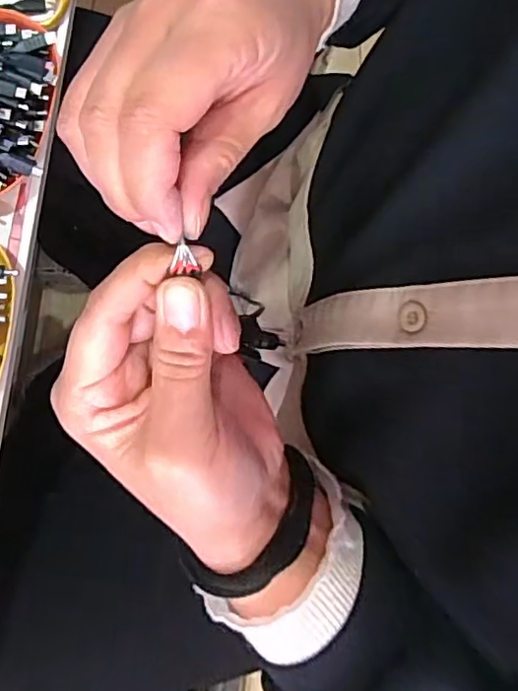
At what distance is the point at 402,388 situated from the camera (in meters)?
0.27

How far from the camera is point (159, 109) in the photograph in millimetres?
159

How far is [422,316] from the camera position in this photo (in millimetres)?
254

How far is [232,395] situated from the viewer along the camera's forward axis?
260mm

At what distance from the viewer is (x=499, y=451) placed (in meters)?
0.23

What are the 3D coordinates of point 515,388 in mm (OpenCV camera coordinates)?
(79, 8, 229)

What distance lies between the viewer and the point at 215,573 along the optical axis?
26.3cm

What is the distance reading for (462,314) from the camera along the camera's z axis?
242mm

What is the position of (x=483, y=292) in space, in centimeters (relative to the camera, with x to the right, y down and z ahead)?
(7.5, -2.5, 23.7)

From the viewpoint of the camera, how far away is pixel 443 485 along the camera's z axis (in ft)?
0.82

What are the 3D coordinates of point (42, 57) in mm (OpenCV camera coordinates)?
(-143, -191, 343)

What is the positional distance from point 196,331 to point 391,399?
0.318ft

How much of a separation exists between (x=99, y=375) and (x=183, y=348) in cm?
3.3

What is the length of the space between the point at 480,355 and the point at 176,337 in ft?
0.35

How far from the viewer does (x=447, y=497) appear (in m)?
0.25
